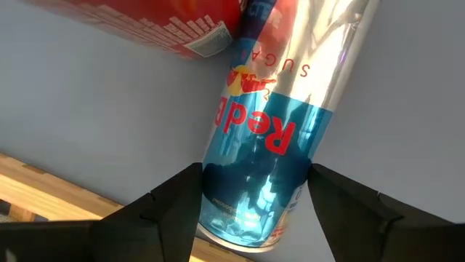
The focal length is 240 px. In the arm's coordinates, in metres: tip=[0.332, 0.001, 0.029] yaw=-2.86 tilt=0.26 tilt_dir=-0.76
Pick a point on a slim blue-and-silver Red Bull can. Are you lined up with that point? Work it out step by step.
Slim blue-and-silver Red Bull can: at (265, 138)
Going straight down, the gripper lands at: (256, 174)
Gap right in the picture ≈ 0.005 m
Gap up in the picture ≈ 0.019 m
Picture right, in the arm's axes = (cos(yaw), sin(yaw)) = (cos(-2.86), sin(-2.86)) = (-0.961, -0.278)
Picture up, in the arm's axes = (-sin(yaw), cos(yaw)) = (0.278, -0.961)
Move = gap right × picture right + gap up × picture up = 0.005 × (-0.961, -0.278) + 0.019 × (0.278, -0.961) = (0.000, -0.020) m
Target = tip + move = (0.332, 0.001) + (0.000, -0.020) = (0.332, -0.019) m
Distance to move = √(0.000² + (-0.020)²) = 0.02000 m
Lined up (within 0.02 m)? 0.02000 ≥ 0.02, so no
